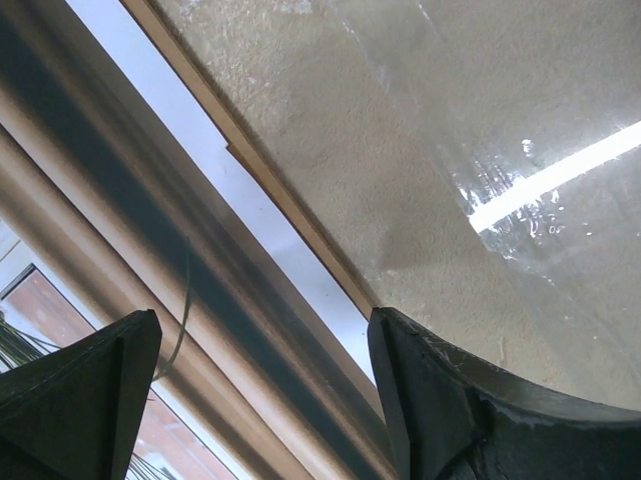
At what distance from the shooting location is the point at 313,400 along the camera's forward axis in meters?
0.202

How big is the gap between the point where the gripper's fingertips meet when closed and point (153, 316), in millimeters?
37

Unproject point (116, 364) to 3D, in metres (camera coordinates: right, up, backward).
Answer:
(-0.053, -0.032, -0.107)

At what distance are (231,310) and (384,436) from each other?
0.093 m

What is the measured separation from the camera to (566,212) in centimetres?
14.5

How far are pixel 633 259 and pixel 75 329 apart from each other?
0.809 ft

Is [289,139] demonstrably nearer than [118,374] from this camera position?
No

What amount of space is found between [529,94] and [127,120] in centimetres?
13.7

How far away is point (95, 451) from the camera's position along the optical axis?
0.311ft

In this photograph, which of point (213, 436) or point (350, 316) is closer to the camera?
point (350, 316)

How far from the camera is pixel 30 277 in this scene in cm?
20.8

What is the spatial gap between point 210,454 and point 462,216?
19.2cm

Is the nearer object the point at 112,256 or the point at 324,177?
the point at 324,177

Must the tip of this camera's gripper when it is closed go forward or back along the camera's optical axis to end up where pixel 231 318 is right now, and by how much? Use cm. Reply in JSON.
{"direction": "forward", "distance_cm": 4.4}

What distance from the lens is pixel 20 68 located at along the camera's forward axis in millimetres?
158

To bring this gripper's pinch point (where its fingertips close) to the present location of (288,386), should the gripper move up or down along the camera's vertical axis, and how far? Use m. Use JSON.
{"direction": "down", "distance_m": 0.043}

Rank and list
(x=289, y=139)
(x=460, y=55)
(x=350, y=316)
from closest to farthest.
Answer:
(x=460, y=55) → (x=289, y=139) → (x=350, y=316)

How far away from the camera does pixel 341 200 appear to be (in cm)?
15.9

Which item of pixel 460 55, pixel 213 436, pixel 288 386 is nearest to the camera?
pixel 460 55

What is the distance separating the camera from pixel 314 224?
0.167m

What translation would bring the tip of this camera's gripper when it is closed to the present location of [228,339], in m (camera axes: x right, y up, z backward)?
(-0.024, -0.020, -0.050)

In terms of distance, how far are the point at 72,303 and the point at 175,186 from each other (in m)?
0.098

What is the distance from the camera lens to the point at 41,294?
21.2cm

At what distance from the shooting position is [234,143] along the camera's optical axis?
0.154 metres

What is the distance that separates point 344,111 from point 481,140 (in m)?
0.045

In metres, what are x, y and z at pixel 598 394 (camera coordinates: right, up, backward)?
(0.106, -0.059, -0.172)

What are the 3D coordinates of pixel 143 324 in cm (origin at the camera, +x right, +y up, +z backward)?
(-5.4, -2.6, -12.6)
